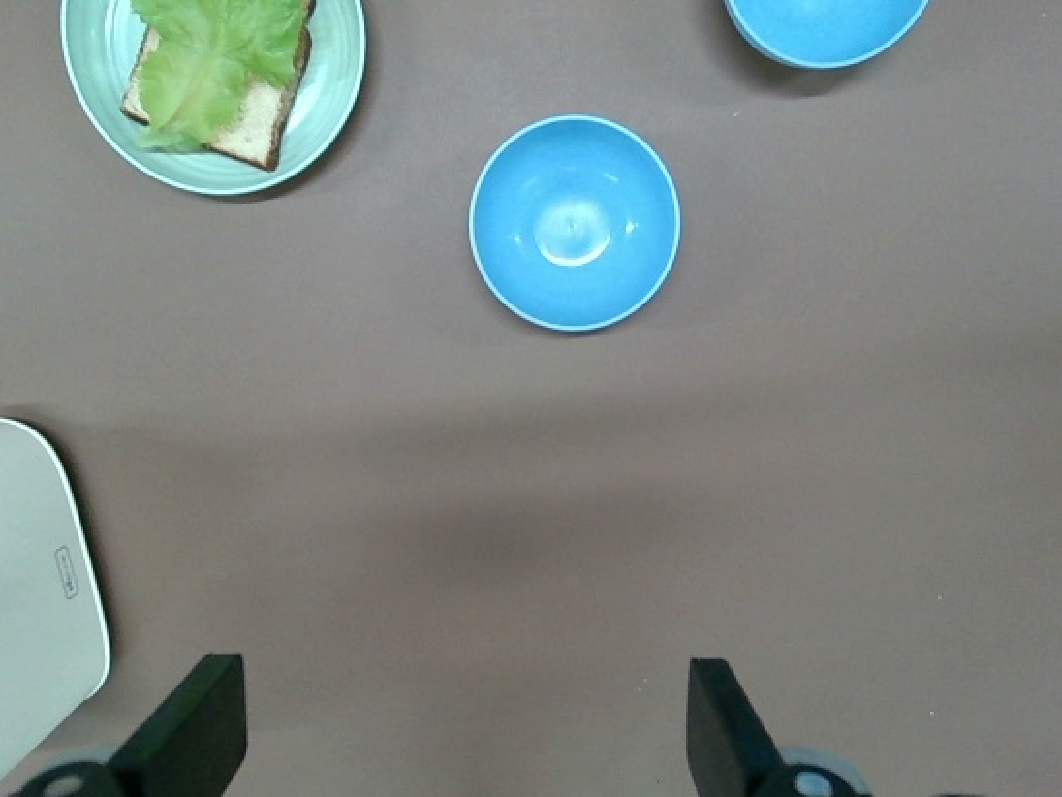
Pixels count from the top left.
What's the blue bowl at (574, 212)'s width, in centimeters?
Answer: About 13.4 cm.
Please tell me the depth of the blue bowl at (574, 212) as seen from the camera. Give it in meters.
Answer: About 0.509 m.
